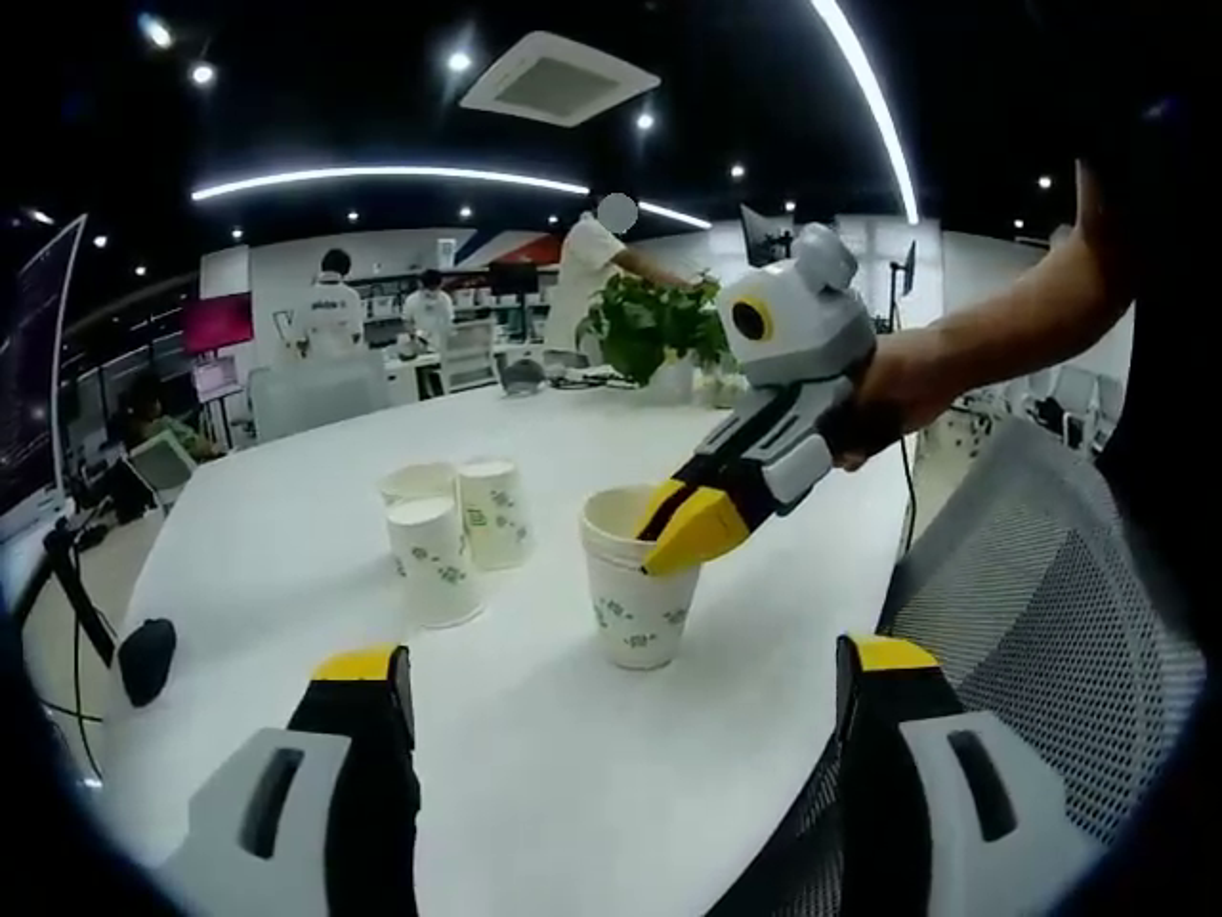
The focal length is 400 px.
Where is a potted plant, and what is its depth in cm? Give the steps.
Pixel: (659, 333)
Edges: (627, 376), (685, 290)
Apparent span = sqrt((685 - 627)^2 + (376 - 290)^2) = 104 px
Real span ≈ 23.3 cm
Depth = focal length * real span / apparent span = 400 * 23.3 / 104 = 89.6 cm
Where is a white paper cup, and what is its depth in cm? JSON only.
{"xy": [430, 553], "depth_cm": 24.7}
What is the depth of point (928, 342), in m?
0.18
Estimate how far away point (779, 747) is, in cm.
16.2
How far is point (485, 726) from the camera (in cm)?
18.3
